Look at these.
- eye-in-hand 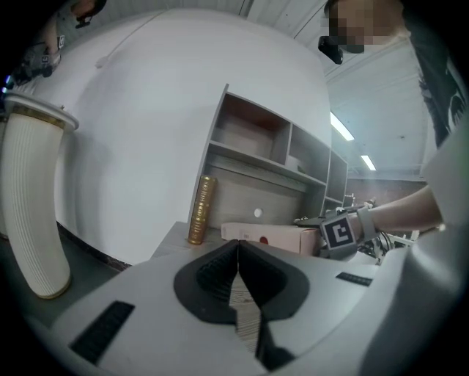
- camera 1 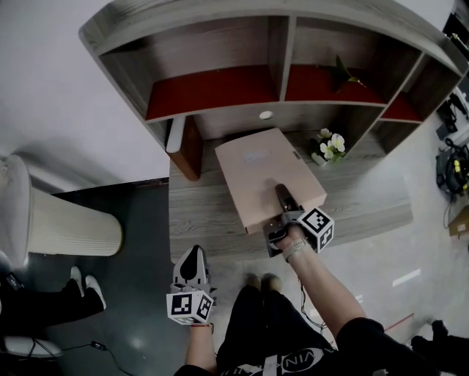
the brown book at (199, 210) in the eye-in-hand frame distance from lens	32.1 cm
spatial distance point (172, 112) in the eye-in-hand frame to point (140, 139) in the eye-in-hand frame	19.1 cm
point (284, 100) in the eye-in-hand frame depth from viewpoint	56.0 cm
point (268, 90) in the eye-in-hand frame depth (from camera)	52.9 cm
